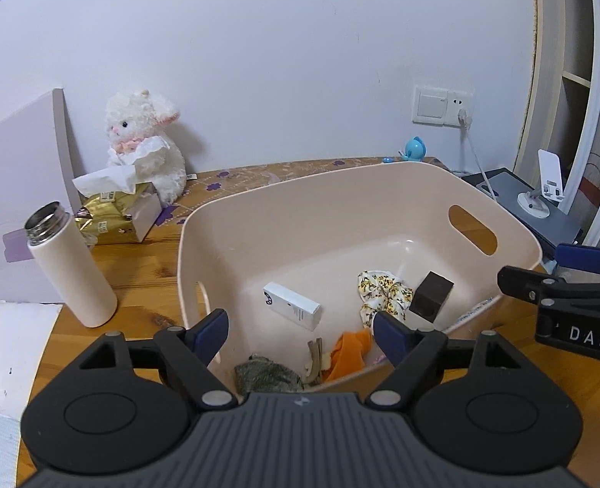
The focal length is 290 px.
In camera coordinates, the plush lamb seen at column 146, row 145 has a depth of 433 millimeters.
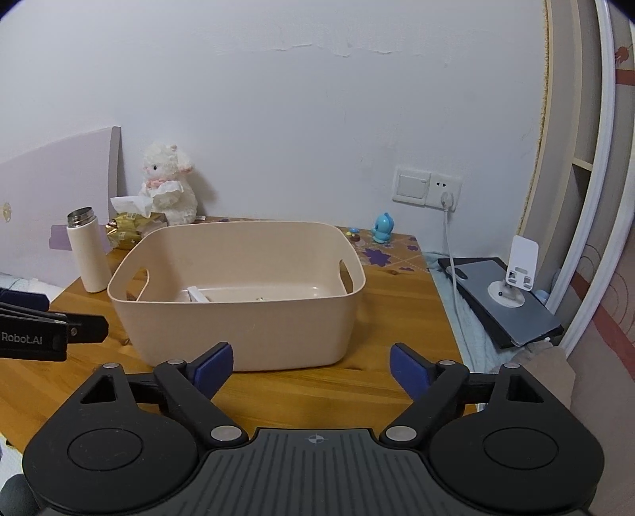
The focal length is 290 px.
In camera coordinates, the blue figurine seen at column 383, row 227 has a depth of 675 millimeters.
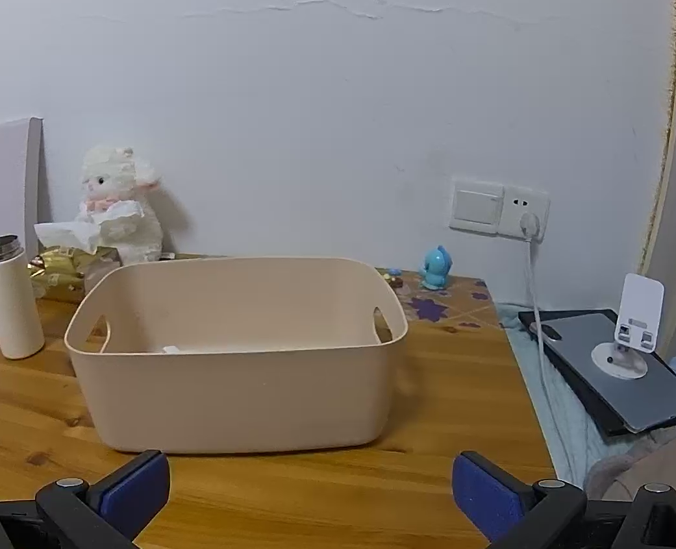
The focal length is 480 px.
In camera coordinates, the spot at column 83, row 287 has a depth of 674 millimeters.
